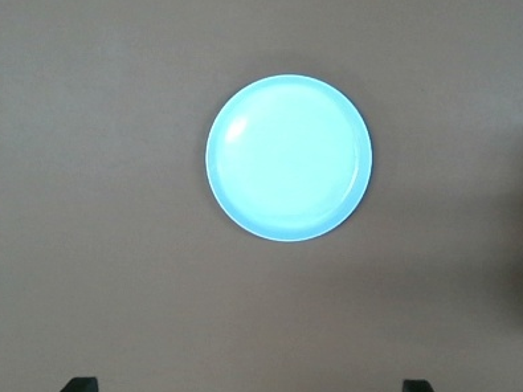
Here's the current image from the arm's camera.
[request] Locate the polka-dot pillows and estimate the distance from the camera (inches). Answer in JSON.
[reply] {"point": null, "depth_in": null}
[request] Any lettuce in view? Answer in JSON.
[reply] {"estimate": false}
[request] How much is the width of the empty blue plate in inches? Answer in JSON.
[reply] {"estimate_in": 7}
